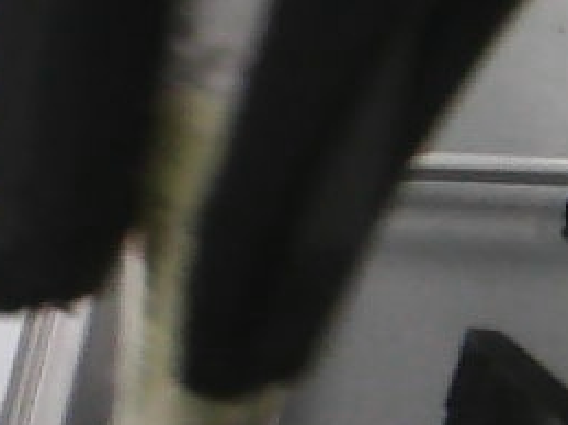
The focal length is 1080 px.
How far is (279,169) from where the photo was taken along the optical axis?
0.079 m

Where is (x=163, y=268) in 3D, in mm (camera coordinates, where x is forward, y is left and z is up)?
(90, 10, -5)

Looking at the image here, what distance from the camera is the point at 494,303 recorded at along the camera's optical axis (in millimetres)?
1203

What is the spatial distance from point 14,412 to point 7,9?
0.228 meters

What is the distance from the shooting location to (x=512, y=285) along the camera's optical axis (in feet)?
3.960

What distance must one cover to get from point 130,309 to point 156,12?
2.8cm

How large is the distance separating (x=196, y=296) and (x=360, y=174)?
0.017m

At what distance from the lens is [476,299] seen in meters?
1.209

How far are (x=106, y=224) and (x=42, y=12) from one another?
0.063 feet

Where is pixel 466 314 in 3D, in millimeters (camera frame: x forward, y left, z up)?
(1203, -193, -107)

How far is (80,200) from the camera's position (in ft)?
0.281

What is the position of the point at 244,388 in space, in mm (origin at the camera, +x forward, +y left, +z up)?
(93, 3, -15)

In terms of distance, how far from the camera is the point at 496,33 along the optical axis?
0.274ft

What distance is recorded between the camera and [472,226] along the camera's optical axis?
1.246 meters

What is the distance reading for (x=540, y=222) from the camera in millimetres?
1232

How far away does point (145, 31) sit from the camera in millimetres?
81

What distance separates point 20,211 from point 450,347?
3.710ft
